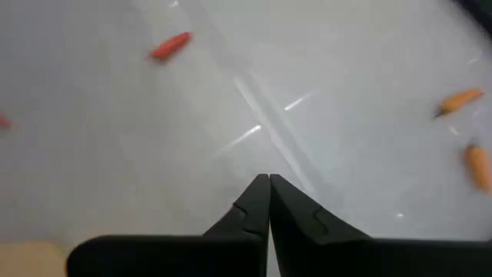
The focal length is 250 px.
tool tip to the thin orange carrot at 475,153, distance please
About 299 mm.
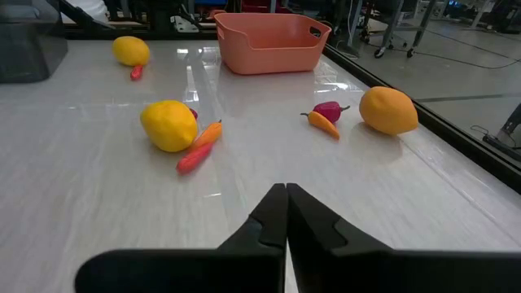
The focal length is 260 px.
tool tip to the small red chilli at 189,163, distance please
About 177 mm.
